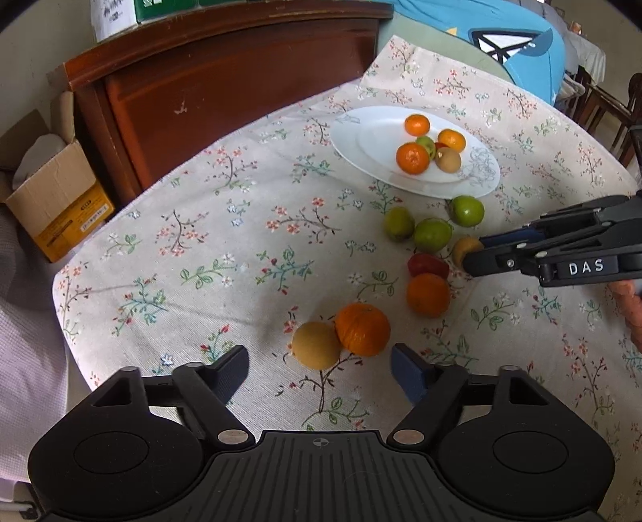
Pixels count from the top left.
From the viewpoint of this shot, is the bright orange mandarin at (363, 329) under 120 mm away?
no
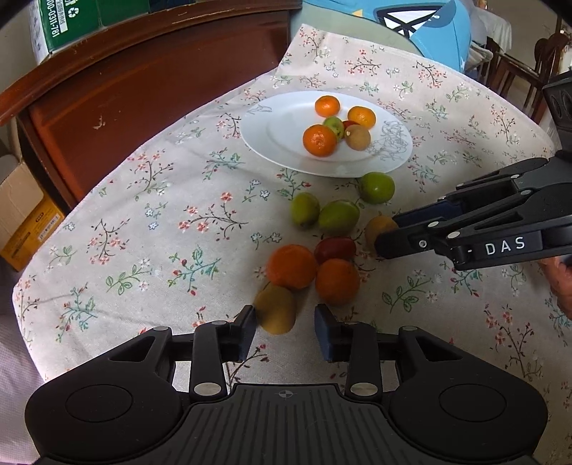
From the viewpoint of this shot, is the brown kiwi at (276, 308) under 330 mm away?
yes
